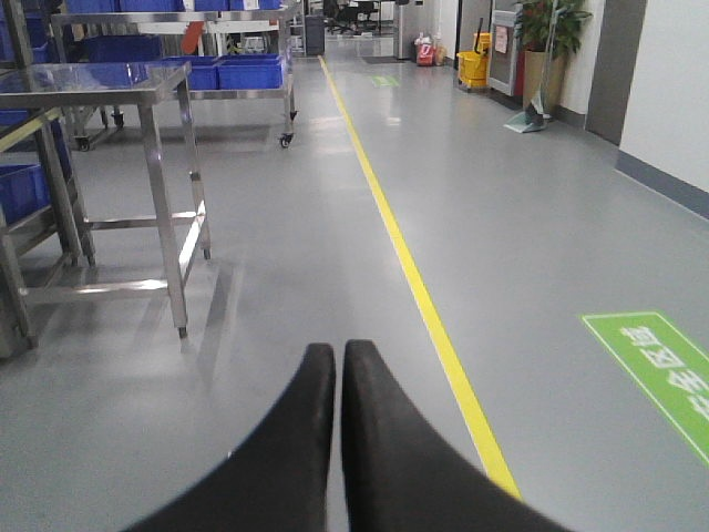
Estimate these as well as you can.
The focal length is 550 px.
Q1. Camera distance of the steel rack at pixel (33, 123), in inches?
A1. 69.7 inches.

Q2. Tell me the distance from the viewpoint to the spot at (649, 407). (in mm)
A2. 1441 millimeters.

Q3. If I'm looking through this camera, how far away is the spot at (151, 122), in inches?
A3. 57.1 inches.

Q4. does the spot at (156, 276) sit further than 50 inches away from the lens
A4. Yes.

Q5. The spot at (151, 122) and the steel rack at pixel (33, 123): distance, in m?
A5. 0.587 meters.

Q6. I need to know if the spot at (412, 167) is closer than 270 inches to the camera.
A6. Yes.

